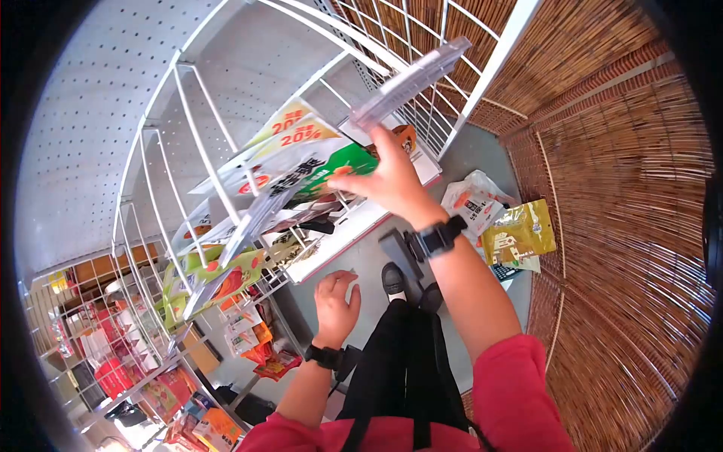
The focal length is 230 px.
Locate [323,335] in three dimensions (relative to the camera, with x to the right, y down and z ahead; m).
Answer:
(-0.075, 0.172, 0.352)

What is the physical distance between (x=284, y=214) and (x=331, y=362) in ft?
0.825

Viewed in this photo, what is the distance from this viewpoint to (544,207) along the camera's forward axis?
571mm

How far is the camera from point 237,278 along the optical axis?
0.385 metres

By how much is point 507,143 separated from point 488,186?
18.6 centimetres

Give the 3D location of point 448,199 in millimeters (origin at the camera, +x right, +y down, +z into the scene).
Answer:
(298, -123, 829)

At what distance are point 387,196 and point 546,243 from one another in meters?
0.647

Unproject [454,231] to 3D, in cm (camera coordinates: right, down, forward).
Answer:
(9.6, -0.1, 24.8)

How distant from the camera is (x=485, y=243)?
0.725 metres

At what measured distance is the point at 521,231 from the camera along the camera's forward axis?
646 mm

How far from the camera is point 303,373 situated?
1.000ft

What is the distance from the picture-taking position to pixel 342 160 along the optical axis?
244 mm

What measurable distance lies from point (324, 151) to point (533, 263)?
764 mm

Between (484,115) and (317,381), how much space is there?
32.88 inches

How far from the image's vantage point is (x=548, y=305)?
64.1 cm

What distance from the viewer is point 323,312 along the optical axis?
0.361 m

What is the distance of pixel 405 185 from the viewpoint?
0.251 m
